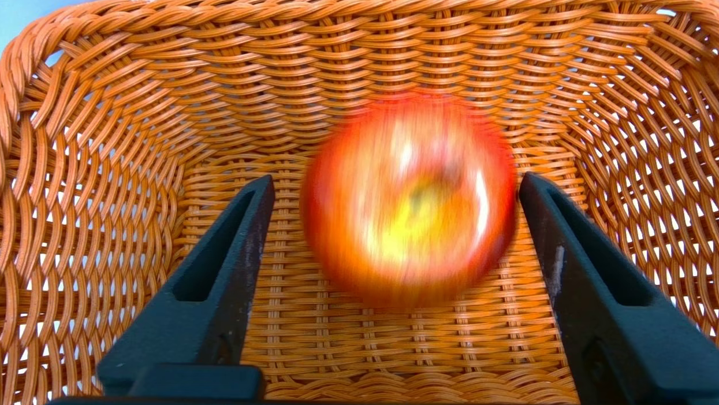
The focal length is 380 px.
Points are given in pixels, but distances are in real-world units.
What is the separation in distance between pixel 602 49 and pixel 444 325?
0.506ft

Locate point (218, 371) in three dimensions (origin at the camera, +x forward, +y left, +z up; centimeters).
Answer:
(6.2, 2.3, -2.8)

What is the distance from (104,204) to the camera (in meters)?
0.170

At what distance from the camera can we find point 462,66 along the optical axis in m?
0.182

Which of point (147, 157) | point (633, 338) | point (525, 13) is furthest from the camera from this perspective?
point (147, 157)

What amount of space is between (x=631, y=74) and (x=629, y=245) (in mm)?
85

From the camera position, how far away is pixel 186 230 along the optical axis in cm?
20.6

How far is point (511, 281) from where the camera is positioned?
0.196 metres

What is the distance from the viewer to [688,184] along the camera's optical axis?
0.162m

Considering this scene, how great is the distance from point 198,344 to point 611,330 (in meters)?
0.082

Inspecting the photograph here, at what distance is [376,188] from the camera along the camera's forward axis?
0.428ft

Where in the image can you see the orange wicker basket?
(105, 137)

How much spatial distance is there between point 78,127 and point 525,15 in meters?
0.199

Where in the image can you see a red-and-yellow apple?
[408, 201]

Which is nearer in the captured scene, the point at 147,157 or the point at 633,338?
the point at 633,338

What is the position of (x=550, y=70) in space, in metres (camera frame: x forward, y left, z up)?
(0.186, -0.096, 0.067)

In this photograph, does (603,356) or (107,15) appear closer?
(603,356)

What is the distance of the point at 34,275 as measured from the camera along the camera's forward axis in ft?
0.454

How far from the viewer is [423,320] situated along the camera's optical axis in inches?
7.44
